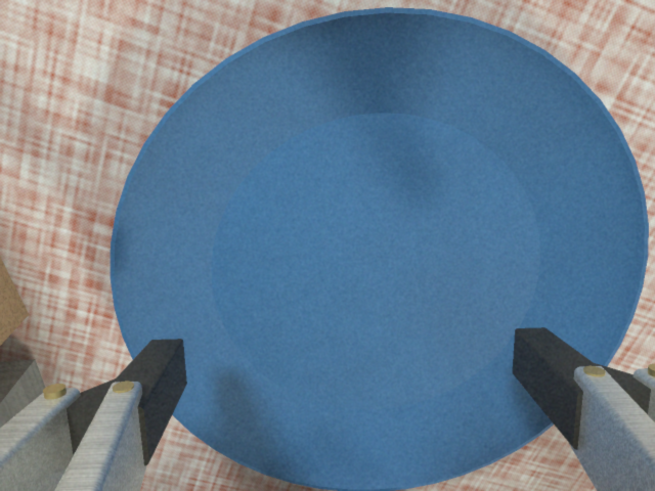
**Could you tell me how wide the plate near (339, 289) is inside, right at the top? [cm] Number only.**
17

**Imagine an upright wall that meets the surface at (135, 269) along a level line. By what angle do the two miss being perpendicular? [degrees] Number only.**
28

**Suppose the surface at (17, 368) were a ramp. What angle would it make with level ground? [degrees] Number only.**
90

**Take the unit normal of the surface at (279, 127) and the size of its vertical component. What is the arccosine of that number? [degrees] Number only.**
21

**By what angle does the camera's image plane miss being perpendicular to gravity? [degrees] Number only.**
23

